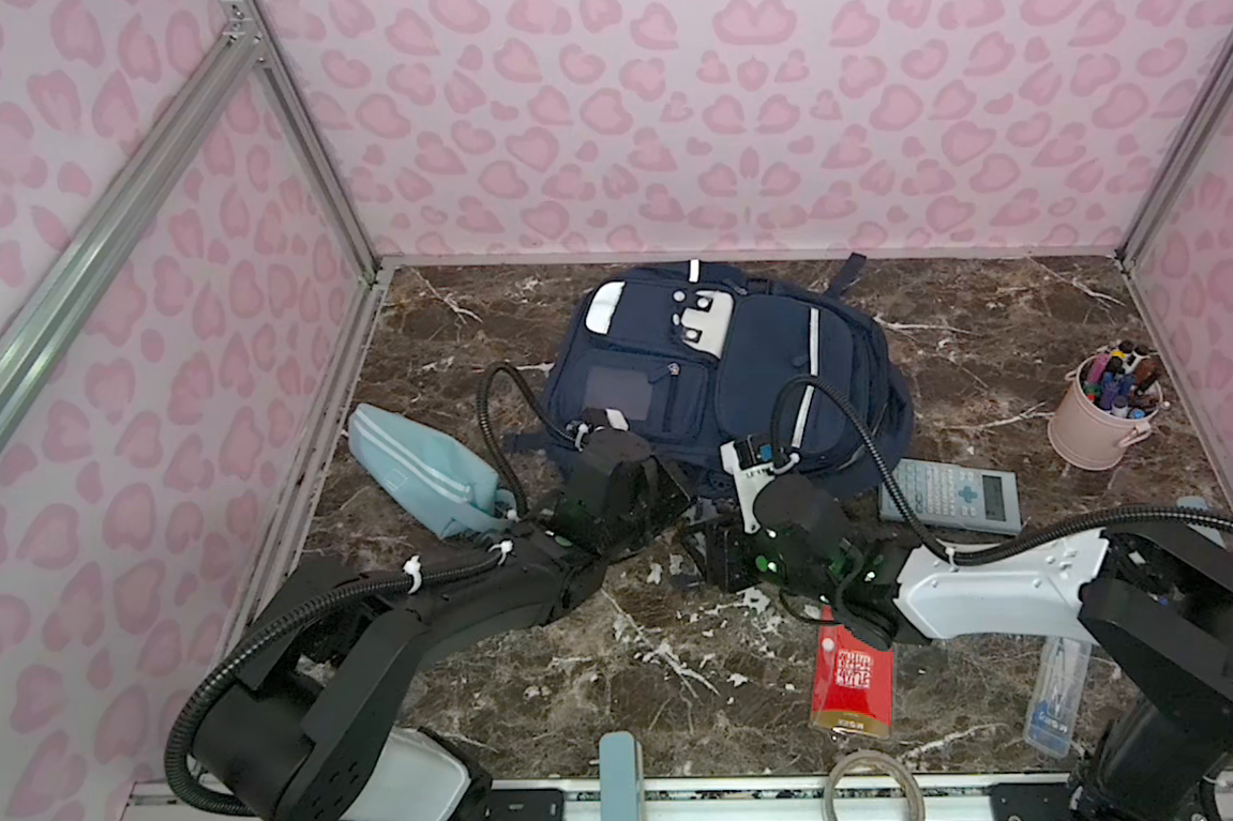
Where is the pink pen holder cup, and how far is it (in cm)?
(1106, 404), 91.5 cm
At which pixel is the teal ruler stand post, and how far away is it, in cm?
(621, 758), 74.0 cm
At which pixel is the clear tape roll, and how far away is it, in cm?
(920, 806), 74.4 cm
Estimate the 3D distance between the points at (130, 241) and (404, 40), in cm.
41.3
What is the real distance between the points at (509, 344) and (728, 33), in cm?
51.4
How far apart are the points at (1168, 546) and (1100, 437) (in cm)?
47.1
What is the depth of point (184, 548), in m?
0.865
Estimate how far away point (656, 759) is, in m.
0.795
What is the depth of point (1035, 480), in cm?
98.6
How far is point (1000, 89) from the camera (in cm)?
105.7
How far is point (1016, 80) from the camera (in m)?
1.047
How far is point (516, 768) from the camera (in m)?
0.790
